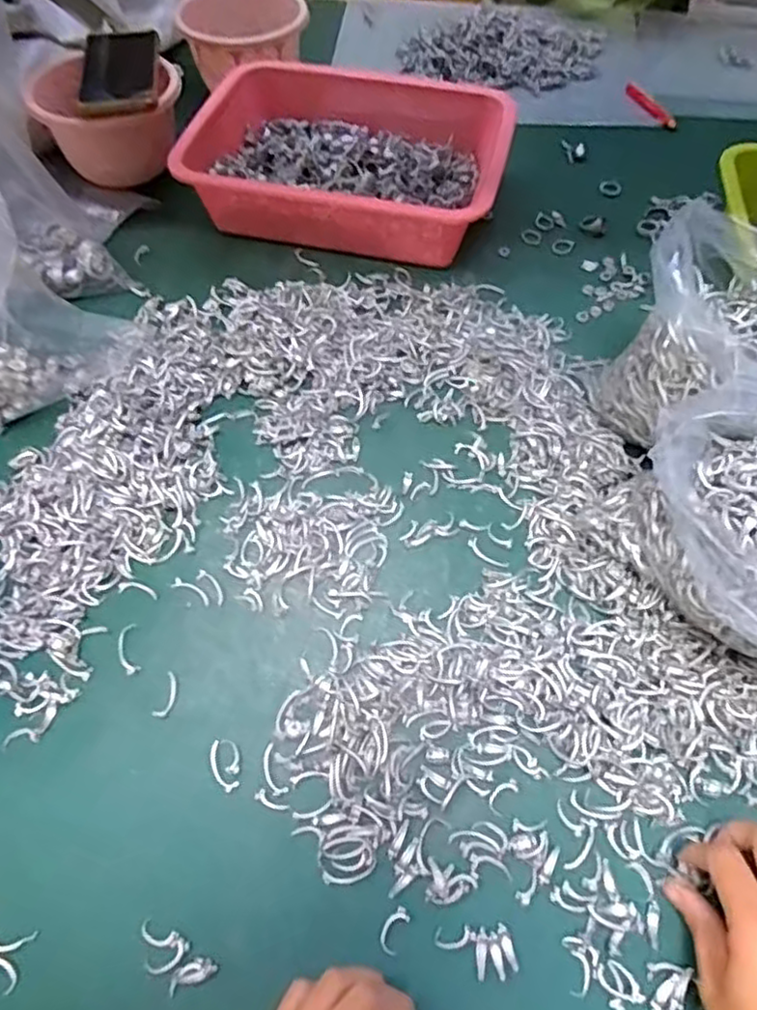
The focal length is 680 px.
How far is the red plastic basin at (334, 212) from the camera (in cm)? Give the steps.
Opposite edges: (177, 140), (498, 192)
Physical size ≈ 33.0 cm
Apparent size = √((498 - 177)² + (192 - 140)²) = 325 px
Depth = focal length × physical size / apparent size = 680 × 33.0 / 325 = 69.0 cm
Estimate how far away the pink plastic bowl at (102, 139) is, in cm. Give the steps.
Opposite edges: (23, 92), (180, 92)
Physical size ≈ 16.1 cm
Apparent size = 180 - 23 = 157 px
Depth = focal length × physical size / apparent size = 680 × 16.1 / 157 = 69.7 cm
